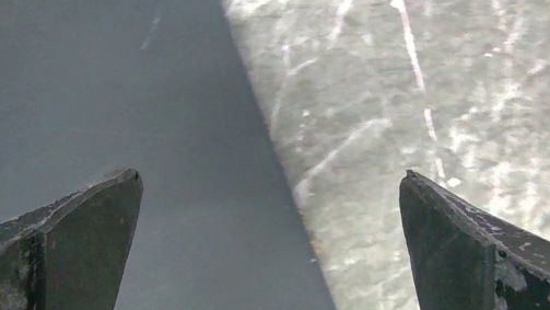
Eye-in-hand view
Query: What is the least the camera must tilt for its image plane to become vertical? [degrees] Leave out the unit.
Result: 75
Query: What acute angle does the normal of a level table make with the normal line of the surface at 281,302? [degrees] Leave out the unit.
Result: 0
